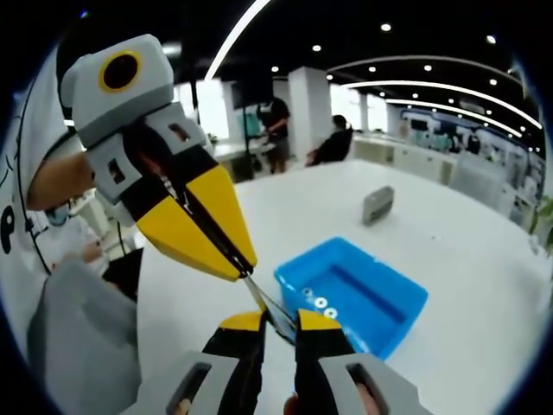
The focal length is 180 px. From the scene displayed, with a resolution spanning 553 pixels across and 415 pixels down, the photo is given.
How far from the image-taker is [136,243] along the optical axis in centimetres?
67.5

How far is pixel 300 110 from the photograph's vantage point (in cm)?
337.4

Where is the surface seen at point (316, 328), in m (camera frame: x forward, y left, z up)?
(0.077, -0.019, -0.053)

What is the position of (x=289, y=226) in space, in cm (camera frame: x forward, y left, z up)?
(41.5, -2.5, -1.5)

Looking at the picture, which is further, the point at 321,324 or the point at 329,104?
the point at 329,104

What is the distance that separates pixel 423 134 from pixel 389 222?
504.7 cm

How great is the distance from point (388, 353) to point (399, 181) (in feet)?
2.413

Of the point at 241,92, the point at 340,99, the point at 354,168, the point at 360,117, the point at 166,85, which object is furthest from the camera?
the point at 360,117

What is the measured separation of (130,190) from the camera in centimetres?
6.6

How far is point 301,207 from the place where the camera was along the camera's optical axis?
1.647 ft

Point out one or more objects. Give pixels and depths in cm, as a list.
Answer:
- blue container [393, 324]: 17.5 cm

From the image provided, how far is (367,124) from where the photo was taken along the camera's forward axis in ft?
15.536

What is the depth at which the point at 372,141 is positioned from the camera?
265.4 centimetres

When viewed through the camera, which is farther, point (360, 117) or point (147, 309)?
point (360, 117)

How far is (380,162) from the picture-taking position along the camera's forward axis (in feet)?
10.135

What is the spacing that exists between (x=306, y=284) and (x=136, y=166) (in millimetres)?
254

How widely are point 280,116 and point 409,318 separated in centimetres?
252.6

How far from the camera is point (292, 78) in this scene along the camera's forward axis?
308.9cm
